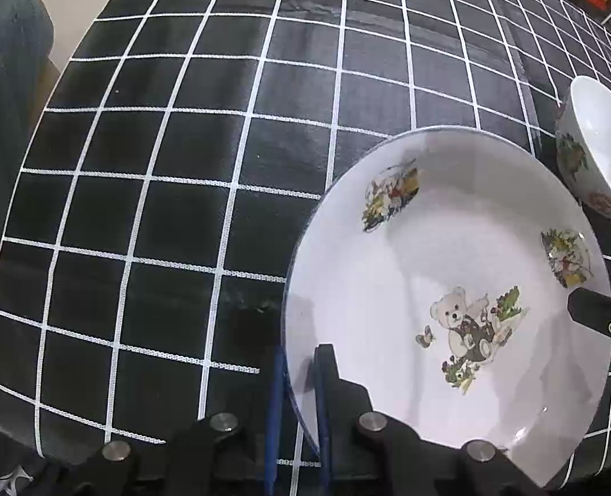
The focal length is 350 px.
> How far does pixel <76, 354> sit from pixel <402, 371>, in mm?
169
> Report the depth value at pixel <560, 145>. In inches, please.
7.7
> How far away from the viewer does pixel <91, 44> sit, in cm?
20.3
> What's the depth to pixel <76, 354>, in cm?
15.7
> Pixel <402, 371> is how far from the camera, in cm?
13.9
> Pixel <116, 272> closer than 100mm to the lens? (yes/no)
no
